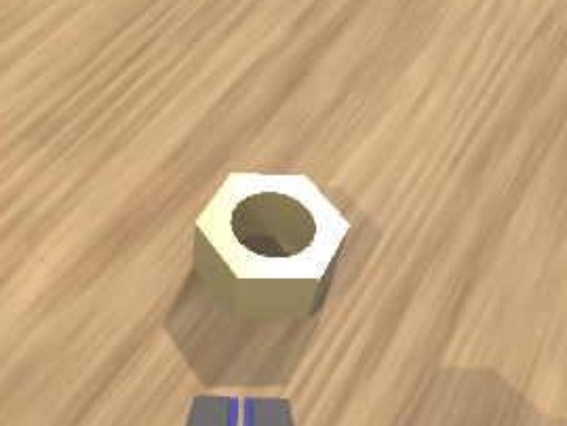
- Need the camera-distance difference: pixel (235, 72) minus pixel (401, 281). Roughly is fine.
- 0.05 meters
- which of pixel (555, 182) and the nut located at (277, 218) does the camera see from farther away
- pixel (555, 182)
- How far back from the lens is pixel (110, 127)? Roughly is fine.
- 0.28 meters
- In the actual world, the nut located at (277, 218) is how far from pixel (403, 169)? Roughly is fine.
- 0.06 meters
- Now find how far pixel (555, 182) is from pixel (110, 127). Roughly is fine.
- 0.16 meters
